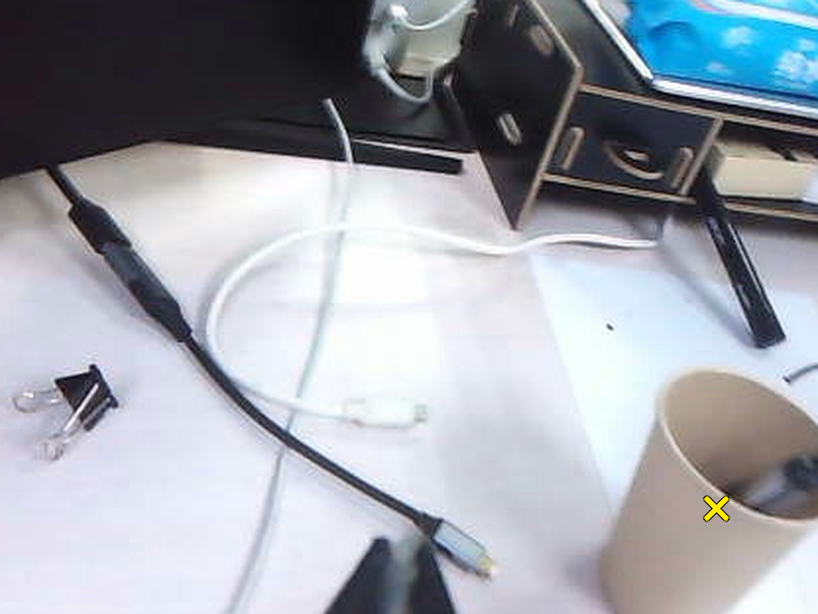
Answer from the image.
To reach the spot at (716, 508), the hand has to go right.
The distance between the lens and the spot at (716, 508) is 30.8 centimeters.
